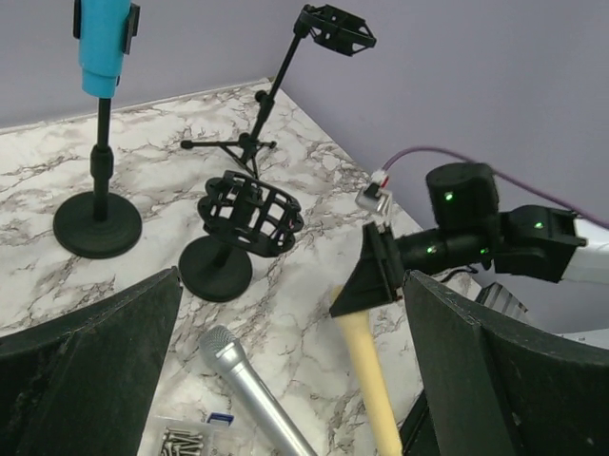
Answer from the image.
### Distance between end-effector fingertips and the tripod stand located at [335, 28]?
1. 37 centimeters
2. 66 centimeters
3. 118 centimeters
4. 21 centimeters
1

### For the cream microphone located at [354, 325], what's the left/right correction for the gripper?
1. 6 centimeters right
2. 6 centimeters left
1

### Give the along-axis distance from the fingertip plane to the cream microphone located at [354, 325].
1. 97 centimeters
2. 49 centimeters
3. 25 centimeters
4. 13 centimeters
4

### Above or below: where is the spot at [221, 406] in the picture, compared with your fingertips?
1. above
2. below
2

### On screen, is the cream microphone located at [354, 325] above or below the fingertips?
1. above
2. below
2

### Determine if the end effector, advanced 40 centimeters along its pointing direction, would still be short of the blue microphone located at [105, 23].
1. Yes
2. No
2

